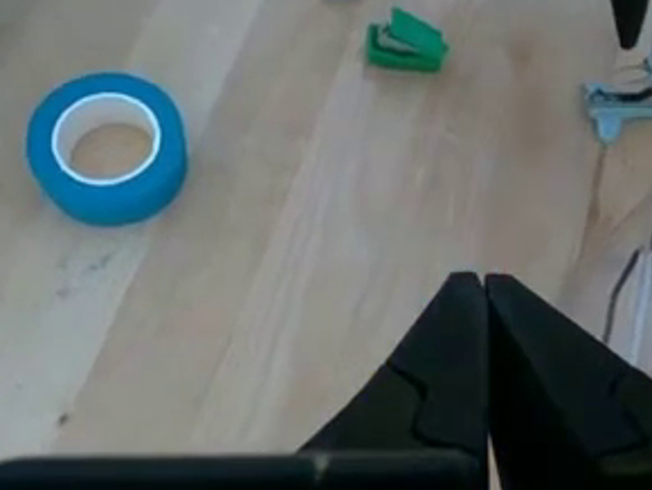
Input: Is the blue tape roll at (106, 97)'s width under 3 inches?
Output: Yes
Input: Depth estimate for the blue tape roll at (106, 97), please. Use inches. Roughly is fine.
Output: 12 inches
